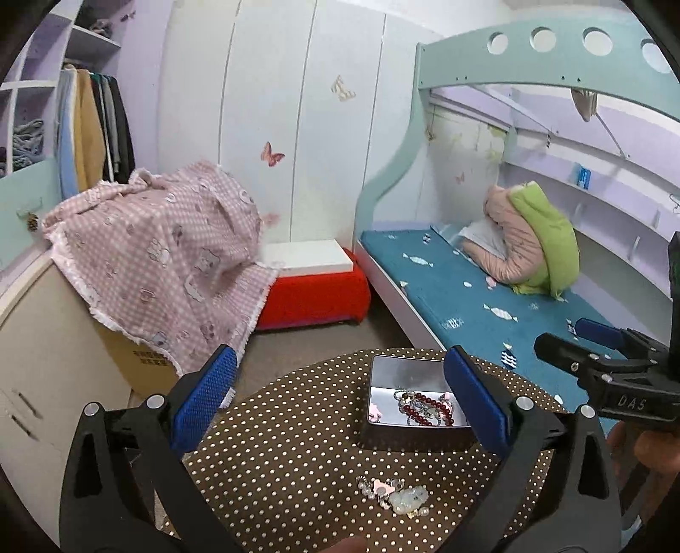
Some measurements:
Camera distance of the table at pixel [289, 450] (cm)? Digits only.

23.8

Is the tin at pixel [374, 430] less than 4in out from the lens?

No.

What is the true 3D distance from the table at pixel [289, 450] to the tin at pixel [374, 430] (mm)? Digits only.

101

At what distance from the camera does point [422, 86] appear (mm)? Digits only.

1127

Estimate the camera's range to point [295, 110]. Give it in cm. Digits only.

111.8

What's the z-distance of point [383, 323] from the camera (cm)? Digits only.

151.6

